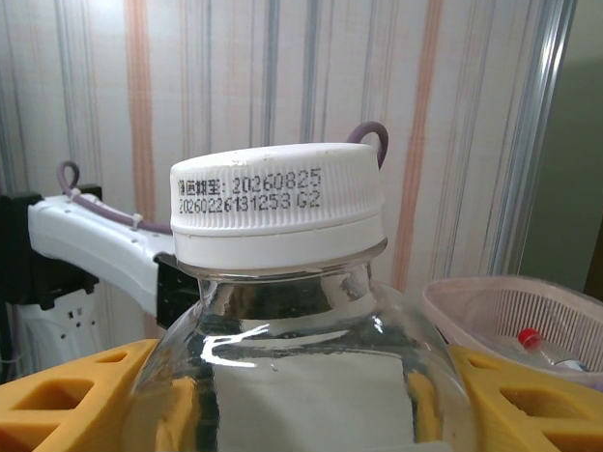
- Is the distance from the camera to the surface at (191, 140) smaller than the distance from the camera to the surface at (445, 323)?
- no
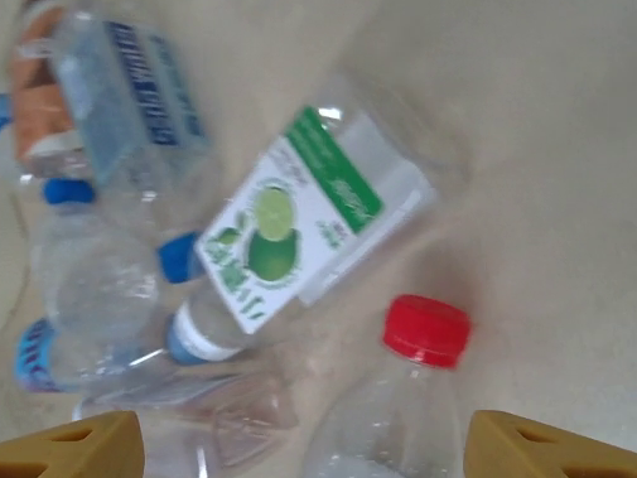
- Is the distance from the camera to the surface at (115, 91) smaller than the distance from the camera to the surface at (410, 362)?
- no
